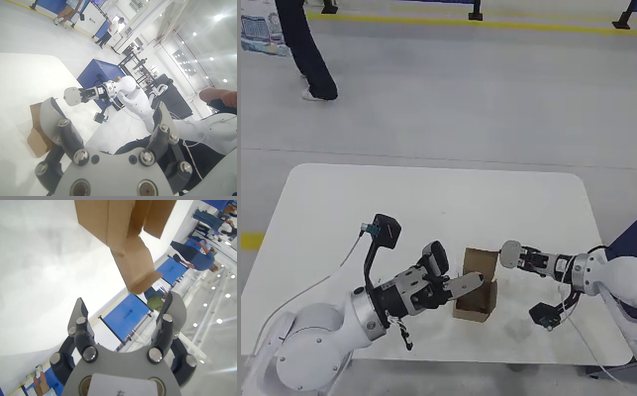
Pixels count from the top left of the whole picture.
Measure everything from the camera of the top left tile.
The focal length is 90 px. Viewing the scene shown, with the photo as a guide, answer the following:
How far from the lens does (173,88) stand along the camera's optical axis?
3.761 metres

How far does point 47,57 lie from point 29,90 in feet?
1.047

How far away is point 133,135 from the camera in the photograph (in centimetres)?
204.4

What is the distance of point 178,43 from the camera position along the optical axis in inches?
219.22

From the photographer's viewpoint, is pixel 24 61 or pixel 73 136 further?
pixel 24 61

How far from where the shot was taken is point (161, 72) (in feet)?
19.499

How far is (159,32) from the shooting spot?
592.1 cm

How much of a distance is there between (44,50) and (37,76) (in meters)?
1.621

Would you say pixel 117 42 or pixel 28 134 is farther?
pixel 117 42

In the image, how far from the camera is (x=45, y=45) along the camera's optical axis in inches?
64.84

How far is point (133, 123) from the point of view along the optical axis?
2409mm

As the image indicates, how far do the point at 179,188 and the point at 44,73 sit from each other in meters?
0.661

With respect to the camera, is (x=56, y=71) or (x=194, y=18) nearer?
(x=56, y=71)

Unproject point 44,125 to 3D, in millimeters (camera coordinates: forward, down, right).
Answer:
(78, 25, -65)

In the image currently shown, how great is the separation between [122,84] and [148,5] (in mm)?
6368

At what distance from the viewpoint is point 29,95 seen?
370 mm

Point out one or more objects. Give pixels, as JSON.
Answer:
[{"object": "brown carton", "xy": [37, 141]}]

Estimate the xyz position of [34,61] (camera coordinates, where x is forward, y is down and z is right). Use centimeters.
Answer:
(47.9, -21.0, -46.7)
